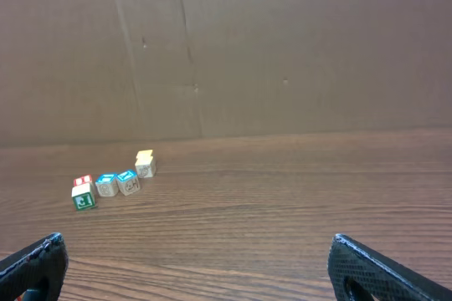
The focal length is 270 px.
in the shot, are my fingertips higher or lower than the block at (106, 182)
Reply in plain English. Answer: In the shot, the fingertips appear lower than the block at (106, 182).
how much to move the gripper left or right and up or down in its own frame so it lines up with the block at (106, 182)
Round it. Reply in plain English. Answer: Move the gripper 0.16m to the left and 0.18m down.
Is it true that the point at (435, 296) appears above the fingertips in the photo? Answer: No.
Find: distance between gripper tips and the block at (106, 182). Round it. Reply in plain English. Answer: Around 0.40m, I'd say.
